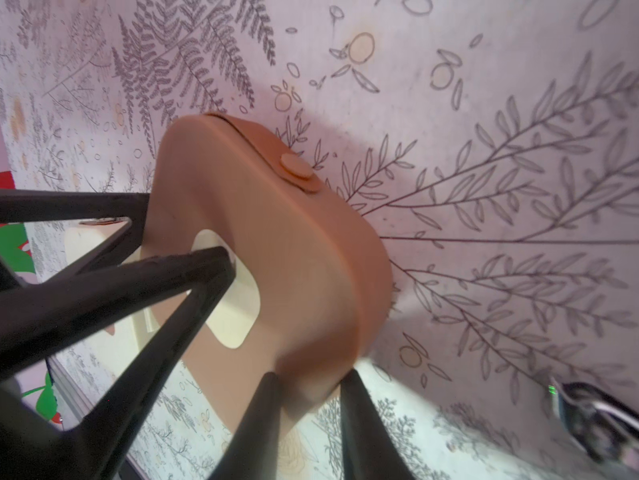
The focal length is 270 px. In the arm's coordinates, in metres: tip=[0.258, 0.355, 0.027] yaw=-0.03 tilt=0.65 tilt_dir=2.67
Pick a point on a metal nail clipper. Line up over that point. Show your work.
Metal nail clipper: at (629, 459)
Where the gripper would land: (311, 390)
Offset right in the picture ≈ 0.077 m
Offset up in the picture ≈ 0.014 m, after correcting for the viewing angle (in raw pixels, the point is below the landing spot)
Picture right, in the arm's axes = (cos(yaw), sin(yaw)) = (cos(-0.03), sin(-0.03)) = (1.000, -0.030)
Picture up, in the arm's axes = (-sin(yaw), cos(yaw)) = (0.030, 1.000)
Move = offset right × picture right + offset up × picture up = 0.077 × (1.000, -0.030) + 0.014 × (0.030, 1.000) = (0.077, 0.012) m
Goal = tip + move = (0.258, 0.355) + (0.077, 0.012) = (0.335, 0.367) m
Distance to move = √(0.077² + 0.012²) = 0.078 m
Lined up before moving (within 0.02 m)? 0.078 ≥ 0.02, so no
